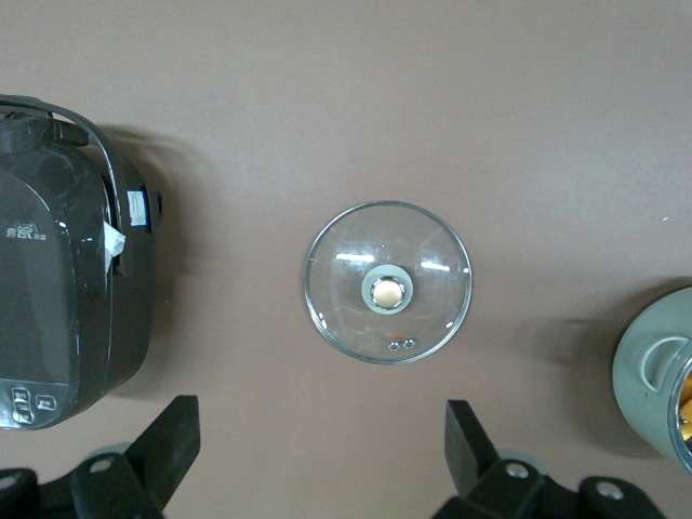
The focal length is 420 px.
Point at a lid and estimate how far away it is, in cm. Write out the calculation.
Location: (387, 270)
Endpoints: (305, 282), (470, 282)
Span in the image = 470 - 305 = 165 px
True span ≈ 23.8 cm
Depth = focal length × true span / span in the image = 420 × 23.8 / 165 = 60.6 cm
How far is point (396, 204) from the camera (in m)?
0.590
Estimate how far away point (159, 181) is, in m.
0.612
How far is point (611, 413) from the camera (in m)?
0.610
